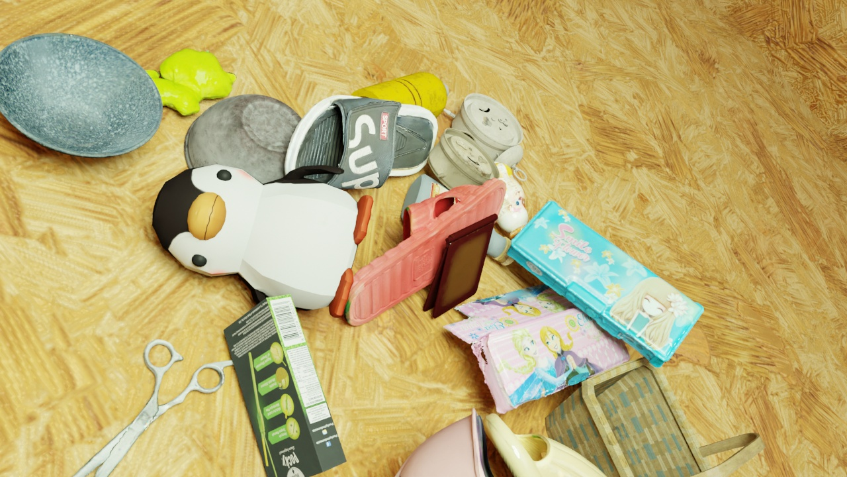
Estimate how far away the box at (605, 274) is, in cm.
77.2
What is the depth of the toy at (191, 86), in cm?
66.3
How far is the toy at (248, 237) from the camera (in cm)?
58.6
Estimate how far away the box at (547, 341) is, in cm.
72.7
